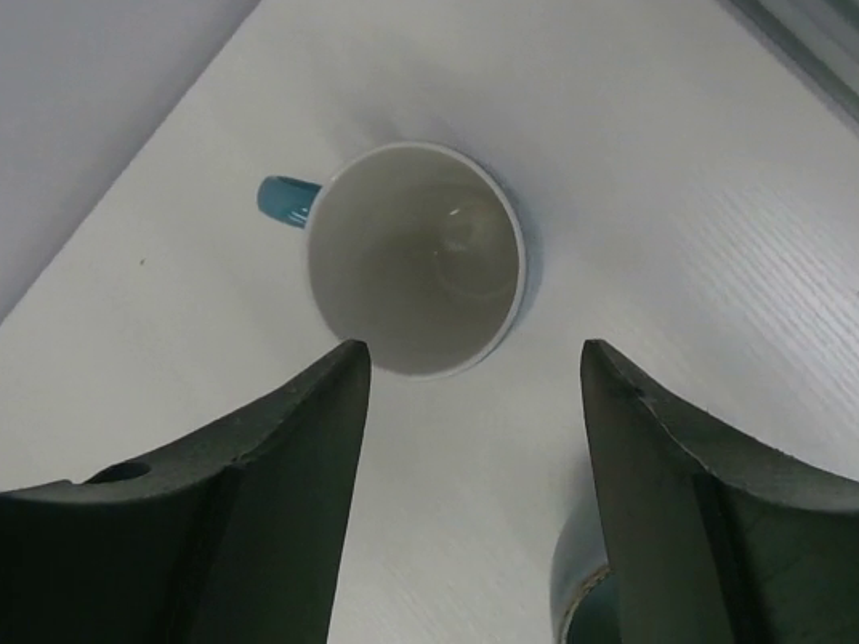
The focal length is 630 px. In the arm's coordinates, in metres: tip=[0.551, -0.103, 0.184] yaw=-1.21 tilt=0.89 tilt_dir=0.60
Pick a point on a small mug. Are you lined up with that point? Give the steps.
Small mug: at (412, 231)
Spot straight below the gripper: (568, 301)
Error right in the image ≈ -0.070 m
Error up in the image ≈ 0.033 m
Image right, in the arm's axes = (cos(yaw), sin(yaw)) = (cos(-1.21), sin(-1.21)) = (0.353, -0.936)
Image up, in the arm's axes = (-sin(yaw), cos(yaw)) = (0.936, 0.353)
Move = error right × image right + error up × image up = -0.070 × (0.353, -0.936) + 0.033 × (0.936, 0.353) = (0.006, 0.077) m
New position = tip + move = (0.551, -0.103) + (0.006, 0.077) = (0.557, -0.026) m
Length of the move = √(0.006² + 0.077²) = 0.077 m
Lined up (within 0.02 m)? 0.077 ≥ 0.02, so no
